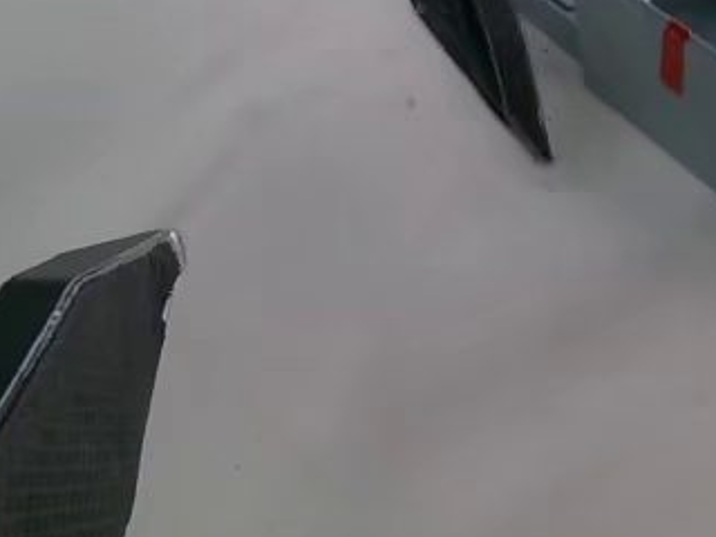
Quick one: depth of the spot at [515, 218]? Approx. 9.1 in.
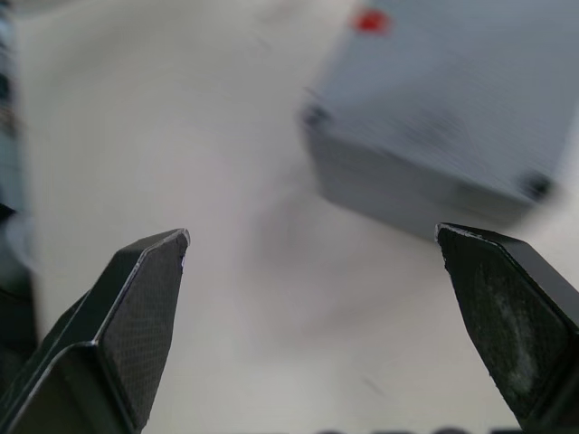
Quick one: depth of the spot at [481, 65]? Approx. 4.3 in.
